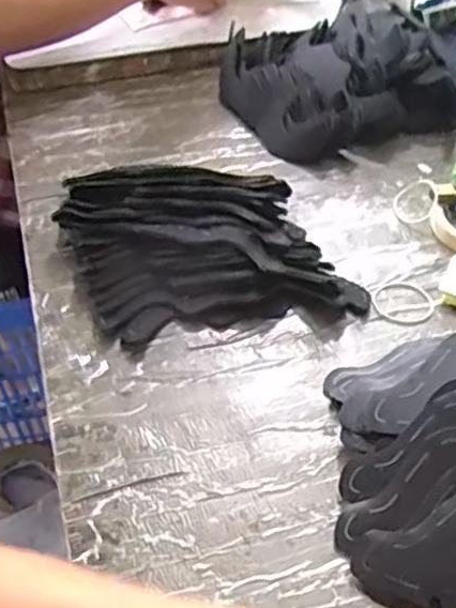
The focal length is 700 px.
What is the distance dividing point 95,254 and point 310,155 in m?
0.250

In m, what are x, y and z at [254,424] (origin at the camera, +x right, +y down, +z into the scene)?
(0.019, 0.086, 0.497)

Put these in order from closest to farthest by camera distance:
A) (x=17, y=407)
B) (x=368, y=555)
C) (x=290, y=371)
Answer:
(x=368, y=555) < (x=290, y=371) < (x=17, y=407)

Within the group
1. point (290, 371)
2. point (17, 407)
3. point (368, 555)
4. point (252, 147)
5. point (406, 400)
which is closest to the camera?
point (368, 555)

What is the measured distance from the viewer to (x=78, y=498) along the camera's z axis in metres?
0.452

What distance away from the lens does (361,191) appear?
691 millimetres

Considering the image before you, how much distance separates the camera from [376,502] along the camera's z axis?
1.409 ft

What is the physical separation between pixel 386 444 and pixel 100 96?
551 mm

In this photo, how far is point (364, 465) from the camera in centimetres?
44.9

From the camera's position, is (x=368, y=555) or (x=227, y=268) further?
(x=227, y=268)

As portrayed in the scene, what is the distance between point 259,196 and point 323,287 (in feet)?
0.360

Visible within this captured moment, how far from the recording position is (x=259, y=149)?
2.441 feet

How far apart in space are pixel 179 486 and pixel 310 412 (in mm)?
109

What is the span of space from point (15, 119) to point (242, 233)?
13.30 inches

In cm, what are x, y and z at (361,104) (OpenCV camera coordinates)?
(13.5, -20.1, 70.9)

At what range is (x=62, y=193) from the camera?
67.8 cm

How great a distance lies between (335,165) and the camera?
71.9cm

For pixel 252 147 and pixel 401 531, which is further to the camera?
pixel 252 147

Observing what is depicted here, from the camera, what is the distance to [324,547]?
428 mm

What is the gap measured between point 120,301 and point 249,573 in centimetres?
24.4

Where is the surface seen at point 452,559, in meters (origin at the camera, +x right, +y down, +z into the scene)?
(0.130, 0.148, 0.399)

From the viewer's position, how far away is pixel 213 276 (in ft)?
1.891

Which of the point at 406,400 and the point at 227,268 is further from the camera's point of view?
the point at 227,268
